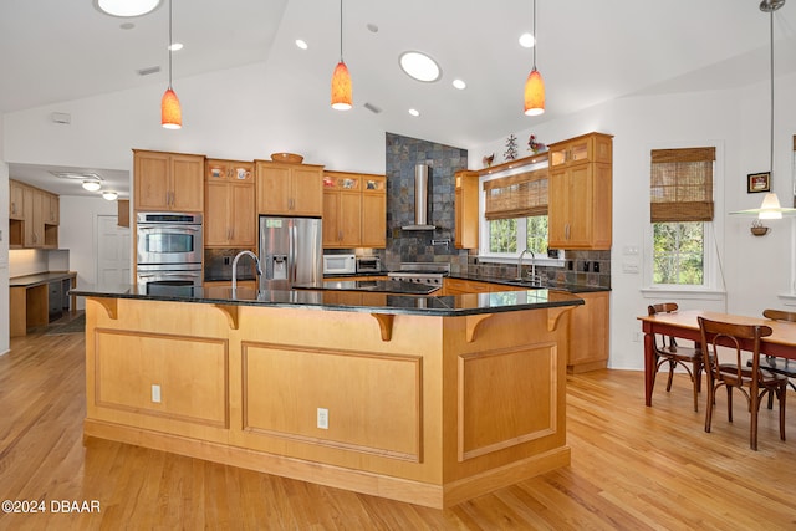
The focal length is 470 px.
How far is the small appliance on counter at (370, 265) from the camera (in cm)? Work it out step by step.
Edges: (356, 264), (381, 264)
Real size ≈ 39.2 cm
Size in pixels = 381 - 356 = 25 px
Distance = focal length * real size / size in pixels = 470 * 39.2 / 25 = 737.0 cm
